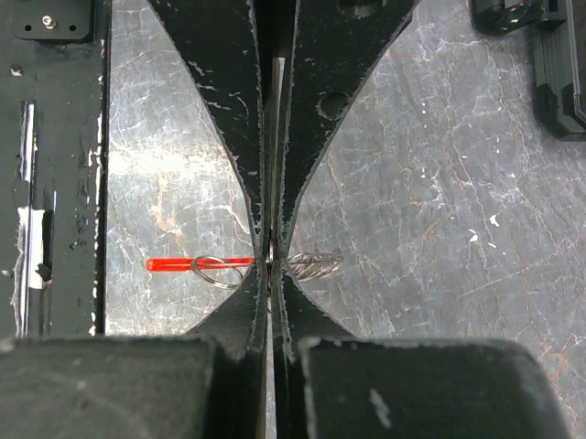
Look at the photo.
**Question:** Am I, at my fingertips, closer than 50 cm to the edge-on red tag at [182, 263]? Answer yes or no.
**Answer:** yes

